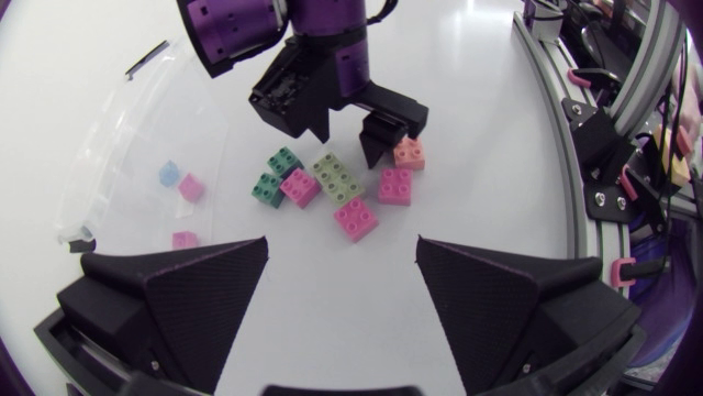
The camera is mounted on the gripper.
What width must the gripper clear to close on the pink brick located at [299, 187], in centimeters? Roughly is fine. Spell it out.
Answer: four centimetres
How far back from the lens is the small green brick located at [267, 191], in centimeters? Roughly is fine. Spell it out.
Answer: twenty-seven centimetres
